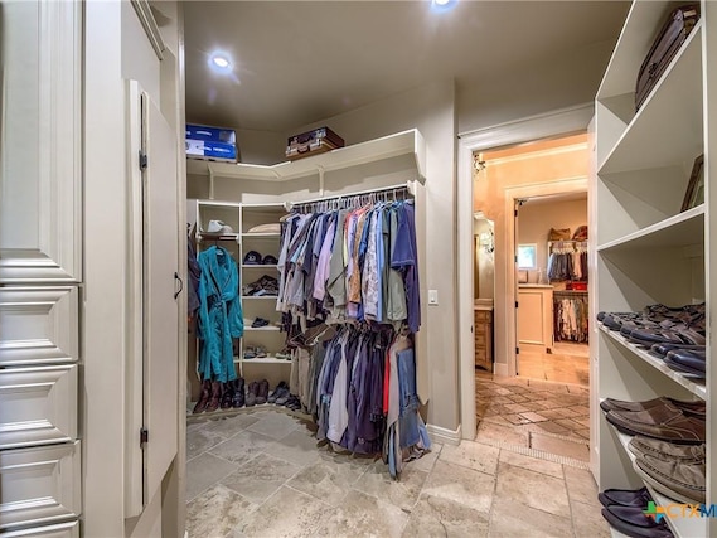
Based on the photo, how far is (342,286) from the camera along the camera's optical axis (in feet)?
6.54

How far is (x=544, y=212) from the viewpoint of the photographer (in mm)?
5640

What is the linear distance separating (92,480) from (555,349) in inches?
234

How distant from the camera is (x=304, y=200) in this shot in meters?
2.62

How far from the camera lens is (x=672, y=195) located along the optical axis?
133 cm

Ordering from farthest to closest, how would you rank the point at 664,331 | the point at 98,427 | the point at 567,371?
the point at 567,371 > the point at 664,331 > the point at 98,427

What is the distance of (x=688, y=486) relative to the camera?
710mm

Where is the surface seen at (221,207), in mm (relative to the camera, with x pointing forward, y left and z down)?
(2825, 1419, -636)

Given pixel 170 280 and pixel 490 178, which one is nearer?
pixel 170 280

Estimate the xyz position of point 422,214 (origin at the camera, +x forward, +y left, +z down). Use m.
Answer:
(2.10, -0.47, -0.40)

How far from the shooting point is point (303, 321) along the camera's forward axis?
7.77 feet

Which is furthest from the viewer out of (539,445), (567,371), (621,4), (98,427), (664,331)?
(567,371)

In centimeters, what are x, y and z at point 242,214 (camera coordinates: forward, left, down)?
(283, 120, -56)

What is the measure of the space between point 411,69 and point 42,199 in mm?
2223

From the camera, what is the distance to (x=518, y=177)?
12.7 ft

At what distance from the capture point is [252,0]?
149 cm

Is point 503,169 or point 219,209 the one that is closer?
point 219,209

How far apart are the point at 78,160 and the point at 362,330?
5.75 feet

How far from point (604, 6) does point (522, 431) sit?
286 cm

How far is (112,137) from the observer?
30.5 inches

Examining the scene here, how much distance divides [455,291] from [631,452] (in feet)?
4.37

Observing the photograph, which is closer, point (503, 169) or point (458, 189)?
point (458, 189)

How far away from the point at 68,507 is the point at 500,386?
3707 mm
